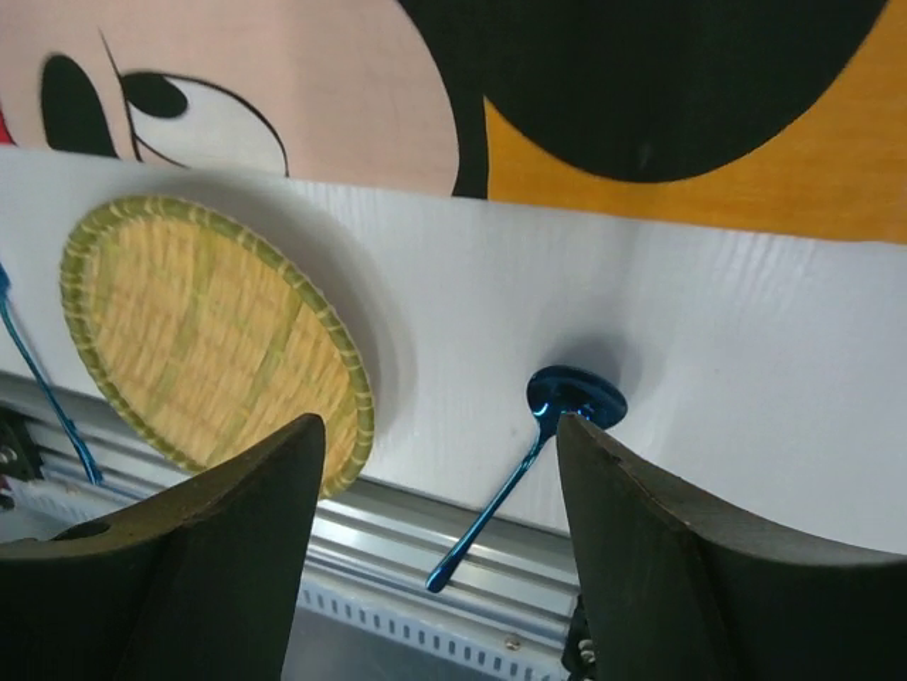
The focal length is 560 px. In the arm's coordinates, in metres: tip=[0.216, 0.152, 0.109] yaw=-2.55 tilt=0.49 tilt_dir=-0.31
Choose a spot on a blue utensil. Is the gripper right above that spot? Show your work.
Blue utensil: pixel (559, 390)
Spot straight below the gripper: (513, 294)
Error right in the picture ≈ 0.024 m
Error up in the picture ≈ -0.031 m
Picture right, in the arm's axes = (cos(yaw), sin(yaw)) = (cos(-2.55), sin(-2.55)) = (-0.830, -0.558)
Picture up, in the arm's axes = (-sin(yaw), cos(yaw)) = (0.558, -0.830)
Move = error right × picture right + error up × picture up = 0.024 × (-0.830, -0.558) + (-0.031) × (0.558, -0.830) = (-0.037, 0.012) m
New position = tip + move = (0.216, 0.152) + (-0.037, 0.012) = (0.179, 0.164) m
Distance to move = √((-0.037)² + 0.012²) = 0.039 m
Lined up (within 0.02 m)? 0.039 ≥ 0.02, so no
